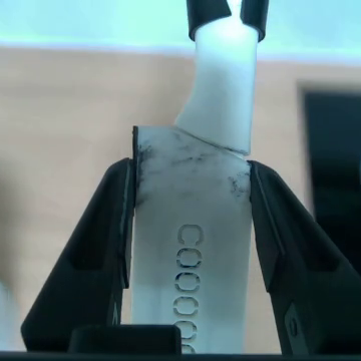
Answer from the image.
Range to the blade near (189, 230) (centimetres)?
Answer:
13.1
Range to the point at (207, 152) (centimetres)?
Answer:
13.3
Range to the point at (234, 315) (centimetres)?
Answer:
13.4
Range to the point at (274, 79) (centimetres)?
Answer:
54.5
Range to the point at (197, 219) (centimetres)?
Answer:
13.1
